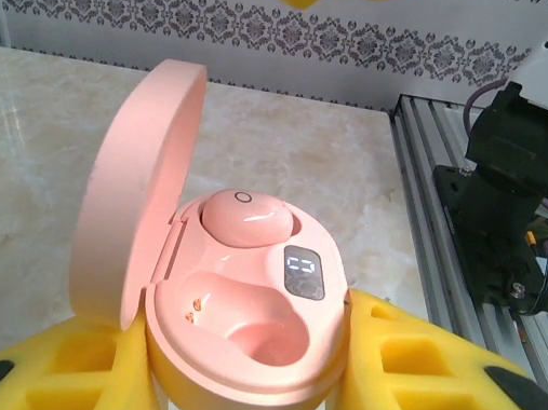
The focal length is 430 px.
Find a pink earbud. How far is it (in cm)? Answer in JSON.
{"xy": [242, 217], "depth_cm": 9.4}
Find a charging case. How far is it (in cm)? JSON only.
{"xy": [137, 204], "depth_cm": 5.6}
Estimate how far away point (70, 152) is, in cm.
47.8
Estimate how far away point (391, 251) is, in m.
0.397
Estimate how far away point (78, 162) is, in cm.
46.4
